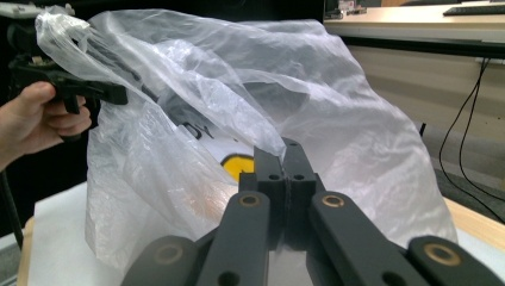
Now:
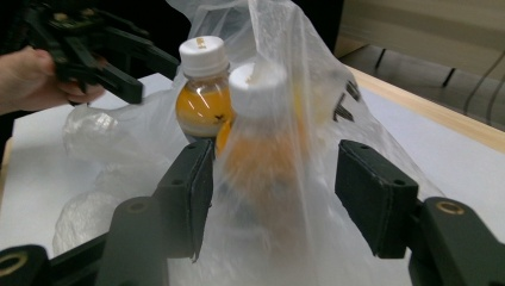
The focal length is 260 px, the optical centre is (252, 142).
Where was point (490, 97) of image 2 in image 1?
[459, 147]
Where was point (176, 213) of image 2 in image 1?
on the gripper
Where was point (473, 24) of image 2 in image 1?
[431, 87]
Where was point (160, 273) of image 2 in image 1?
on the gripper
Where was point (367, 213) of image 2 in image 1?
on the gripper
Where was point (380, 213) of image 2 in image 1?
on the gripper
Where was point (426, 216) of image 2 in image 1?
on the gripper
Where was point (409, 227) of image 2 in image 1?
on the gripper
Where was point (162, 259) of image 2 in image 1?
on the gripper
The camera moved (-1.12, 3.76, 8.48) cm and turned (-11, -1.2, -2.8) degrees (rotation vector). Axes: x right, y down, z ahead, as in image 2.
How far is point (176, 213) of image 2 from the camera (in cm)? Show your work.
Same point in image 1: it moves with the camera, so can't triangulate
Depth ≈ 7.1 cm
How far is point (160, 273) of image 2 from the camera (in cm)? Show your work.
Same point in image 1: it moves with the camera, so can't triangulate
Depth ≈ 4.9 cm
